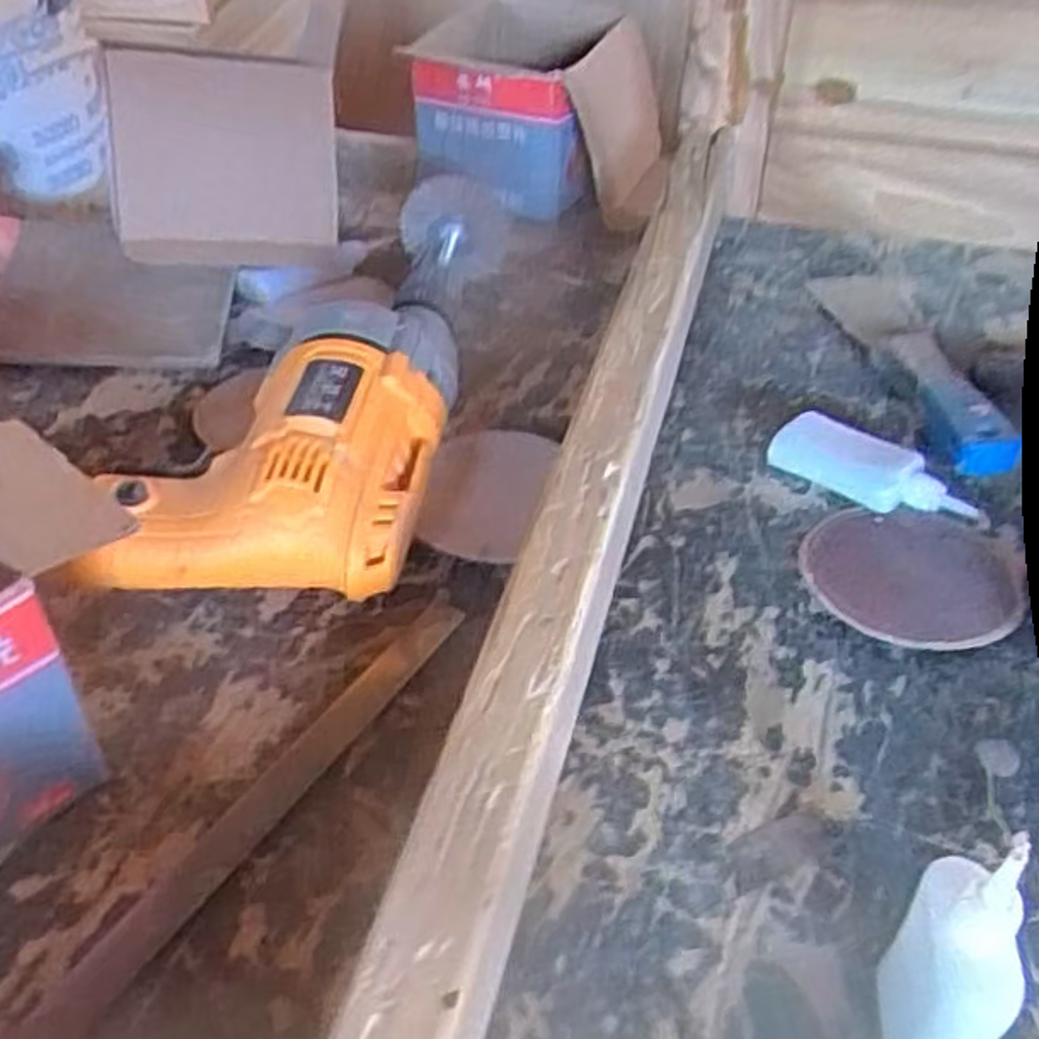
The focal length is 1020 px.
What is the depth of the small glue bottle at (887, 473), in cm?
49.5
